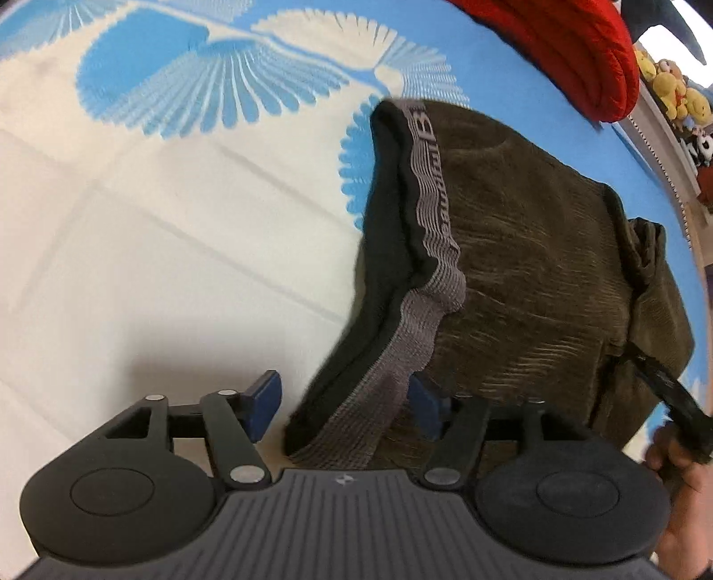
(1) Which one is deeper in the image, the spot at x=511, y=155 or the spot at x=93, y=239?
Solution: the spot at x=511, y=155
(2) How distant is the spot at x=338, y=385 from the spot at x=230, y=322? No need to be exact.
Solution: 7 cm
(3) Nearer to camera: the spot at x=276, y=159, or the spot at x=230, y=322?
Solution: the spot at x=230, y=322
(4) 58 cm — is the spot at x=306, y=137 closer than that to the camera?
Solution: yes
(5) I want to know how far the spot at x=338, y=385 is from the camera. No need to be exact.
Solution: 18 cm
